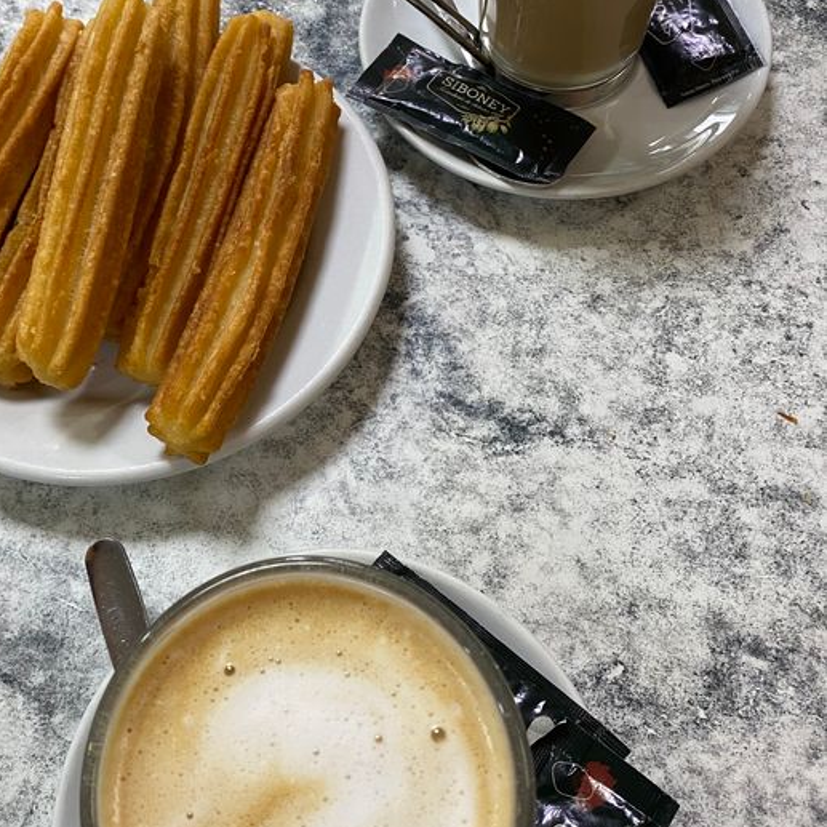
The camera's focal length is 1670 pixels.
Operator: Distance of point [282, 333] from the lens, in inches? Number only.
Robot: 19.8
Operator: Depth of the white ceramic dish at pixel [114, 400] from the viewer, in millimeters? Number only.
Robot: 505
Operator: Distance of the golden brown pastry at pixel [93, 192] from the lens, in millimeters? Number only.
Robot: 510
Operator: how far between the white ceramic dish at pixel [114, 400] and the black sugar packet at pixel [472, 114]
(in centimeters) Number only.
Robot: 14.8
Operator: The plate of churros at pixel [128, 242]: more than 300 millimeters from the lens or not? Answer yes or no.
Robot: Yes.
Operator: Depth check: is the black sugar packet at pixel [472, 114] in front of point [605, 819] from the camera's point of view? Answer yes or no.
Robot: No.
